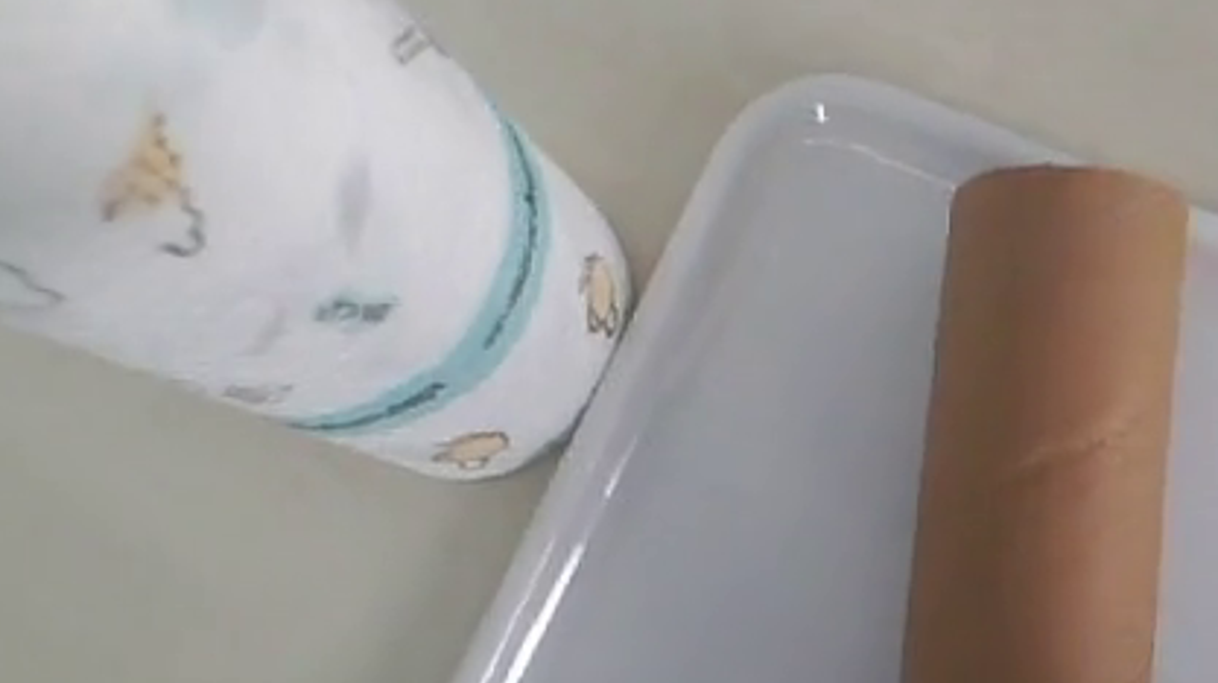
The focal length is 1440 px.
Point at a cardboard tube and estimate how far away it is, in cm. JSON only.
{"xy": [1026, 672], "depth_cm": 28.2}
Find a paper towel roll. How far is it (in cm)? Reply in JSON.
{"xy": [150, 132], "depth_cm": 18.9}
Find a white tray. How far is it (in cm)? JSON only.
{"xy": [714, 550], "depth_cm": 34.8}
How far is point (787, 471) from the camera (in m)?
0.35
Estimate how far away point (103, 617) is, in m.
0.38
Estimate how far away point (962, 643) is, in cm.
28.8
